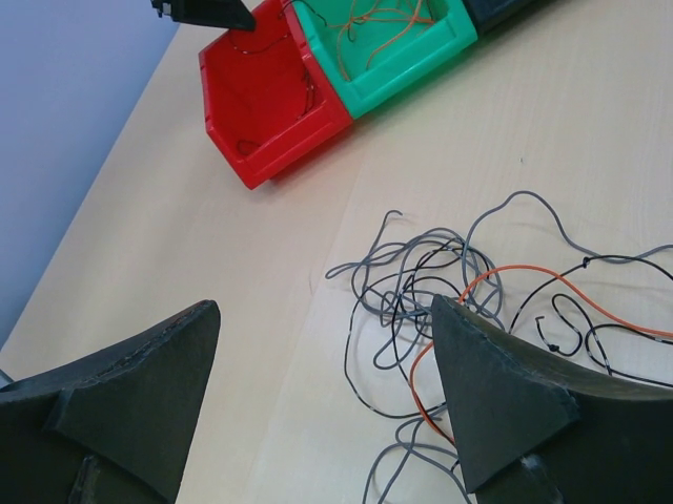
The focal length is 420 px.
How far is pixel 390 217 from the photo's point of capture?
0.34m

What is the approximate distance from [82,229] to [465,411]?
663 millimetres

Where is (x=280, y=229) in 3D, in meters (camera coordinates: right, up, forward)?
(-0.055, 0.024, 0.396)

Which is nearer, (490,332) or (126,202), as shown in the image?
(490,332)

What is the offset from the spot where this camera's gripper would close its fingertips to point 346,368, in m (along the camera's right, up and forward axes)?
(0.011, -0.063, 0.152)

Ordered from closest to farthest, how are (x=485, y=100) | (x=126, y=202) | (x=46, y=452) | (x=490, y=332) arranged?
(x=46, y=452) → (x=490, y=332) → (x=485, y=100) → (x=126, y=202)

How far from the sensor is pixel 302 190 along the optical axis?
40.4 centimetres

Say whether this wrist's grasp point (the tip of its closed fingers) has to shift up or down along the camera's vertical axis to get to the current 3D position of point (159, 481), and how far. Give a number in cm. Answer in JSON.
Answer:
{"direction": "down", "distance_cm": 3.5}

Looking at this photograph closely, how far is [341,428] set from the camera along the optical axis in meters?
0.28

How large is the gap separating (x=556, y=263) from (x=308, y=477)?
21.6cm

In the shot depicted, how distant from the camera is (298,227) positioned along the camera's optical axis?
1.264 ft

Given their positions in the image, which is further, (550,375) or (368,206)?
(368,206)

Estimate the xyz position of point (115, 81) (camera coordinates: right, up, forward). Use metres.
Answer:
(-0.388, 0.302, 0.714)

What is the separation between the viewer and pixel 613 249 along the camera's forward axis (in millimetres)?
244

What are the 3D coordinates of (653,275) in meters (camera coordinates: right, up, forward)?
(0.175, -0.012, 0.229)

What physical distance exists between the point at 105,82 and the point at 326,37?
47.0 centimetres

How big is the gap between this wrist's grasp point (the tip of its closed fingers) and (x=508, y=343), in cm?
6.9

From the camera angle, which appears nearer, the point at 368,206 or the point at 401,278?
the point at 401,278

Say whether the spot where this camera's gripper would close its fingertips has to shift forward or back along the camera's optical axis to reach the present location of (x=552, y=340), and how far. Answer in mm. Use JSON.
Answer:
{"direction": "forward", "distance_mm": 92}

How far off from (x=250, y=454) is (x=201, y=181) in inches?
12.72

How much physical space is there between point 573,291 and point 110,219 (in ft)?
1.89

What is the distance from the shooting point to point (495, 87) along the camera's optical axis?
0.34 m

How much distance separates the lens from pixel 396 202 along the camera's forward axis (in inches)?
13.40

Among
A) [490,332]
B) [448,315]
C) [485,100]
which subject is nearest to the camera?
[490,332]

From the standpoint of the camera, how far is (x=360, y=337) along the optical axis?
0.31 meters

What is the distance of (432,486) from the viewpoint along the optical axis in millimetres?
241

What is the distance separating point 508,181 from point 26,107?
69.3cm
